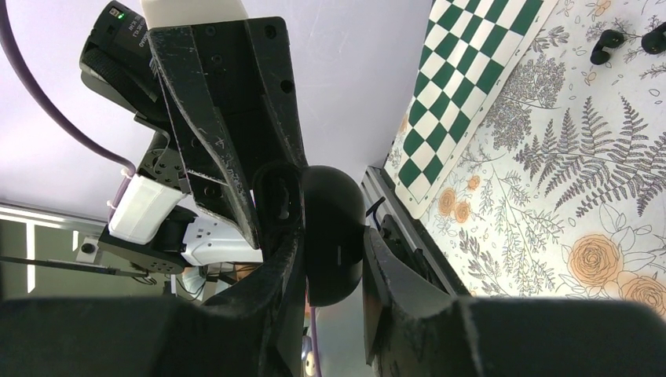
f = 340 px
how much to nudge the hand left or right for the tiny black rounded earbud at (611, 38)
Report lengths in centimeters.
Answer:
Right by 22.5 centimeters.
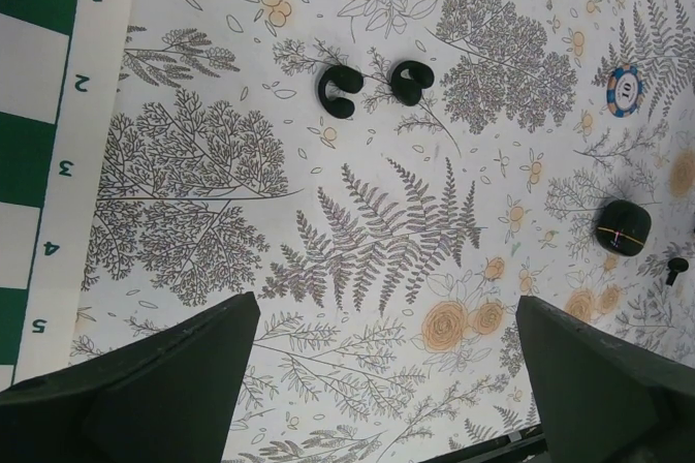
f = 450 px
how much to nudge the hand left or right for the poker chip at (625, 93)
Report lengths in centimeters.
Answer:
Right by 18.9 centimeters.
